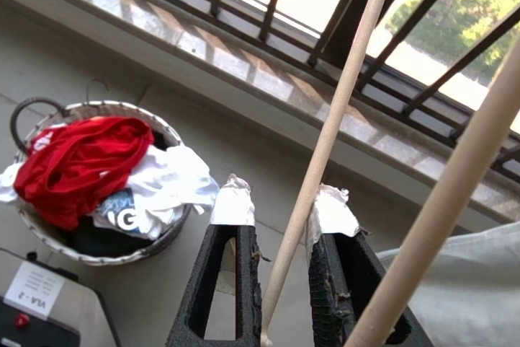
In normalised coordinates running from -1 at the right edge to +1 at the left edge, is the red garment near (86, 154)'s horizontal coordinate positive or negative? Answer in JSON. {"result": "positive"}
Suppose the photo fades out column by column, beginning on the right. Is the white cloth near (169, 183) gone before the middle of the picture? Answer in JSON. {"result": "no"}
